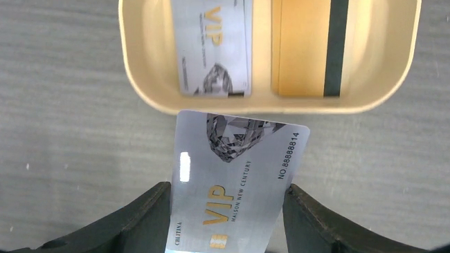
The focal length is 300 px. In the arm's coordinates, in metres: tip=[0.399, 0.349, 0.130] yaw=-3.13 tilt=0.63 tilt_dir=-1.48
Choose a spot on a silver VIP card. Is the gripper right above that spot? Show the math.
Silver VIP card: pixel (239, 178)
Where the gripper would land: (225, 190)
Offset right in the image ≈ 0.007 m
Offset up in the image ≈ 0.010 m
Image right, in the arm's axes = (cos(yaw), sin(yaw)) = (cos(-3.13), sin(-3.13)) = (-1.000, -0.012)
Image up, in the arm's axes = (-sin(yaw), cos(yaw)) = (0.012, -1.000)
Move = offset right × image right + offset up × image up = 0.007 × (-1.000, -0.012) + 0.010 × (0.012, -1.000) = (-0.007, -0.010) m
Goal = tip + move = (0.399, 0.349) + (-0.007, -0.010) = (0.392, 0.339) m
Length of the move = √((-0.007)² + (-0.010)²) = 0.012 m
Lined up (within 0.02 m)? 0.012 < 0.02, so yes
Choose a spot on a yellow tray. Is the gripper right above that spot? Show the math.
Yellow tray: pixel (146, 71)
Where the gripper would land: (225, 190)
Offset right in the image ≈ -0.066 m
Offset up in the image ≈ 0.061 m
Image right, in the arm's axes = (cos(yaw), sin(yaw)) = (cos(-3.13), sin(-3.13)) = (-1.000, -0.012)
Image up, in the arm's axes = (-sin(yaw), cos(yaw)) = (0.012, -1.000)
Move = offset right × image right + offset up × image up = -0.066 × (-1.000, -0.012) + 0.061 × (0.012, -1.000) = (0.067, -0.060) m
Goal = tip + move = (0.399, 0.349) + (0.067, -0.060) = (0.466, 0.289) m
Length of the move = √(0.067² + (-0.060)²) = 0.090 m
Lined up (within 0.02 m)? 0.090 ≥ 0.02, so no
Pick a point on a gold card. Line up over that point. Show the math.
Gold card: pixel (302, 40)
Where the gripper would land: (225, 190)
Offset right in the image ≈ 0.051 m
Offset up in the image ≈ 0.083 m
Image right, in the arm's axes = (cos(yaw), sin(yaw)) = (cos(-3.13), sin(-3.13)) = (-1.000, -0.012)
Image up, in the arm's axes = (-sin(yaw), cos(yaw)) = (0.012, -1.000)
Move = offset right × image right + offset up × image up = 0.051 × (-1.000, -0.012) + 0.083 × (0.012, -1.000) = (-0.050, -0.084) m
Goal = tip + move = (0.399, 0.349) + (-0.050, -0.084) = (0.349, 0.265) m
Length of the move = √((-0.050)² + (-0.084)²) = 0.098 m
Lined up before moving (within 0.02 m)? 0.098 ≥ 0.02, so no
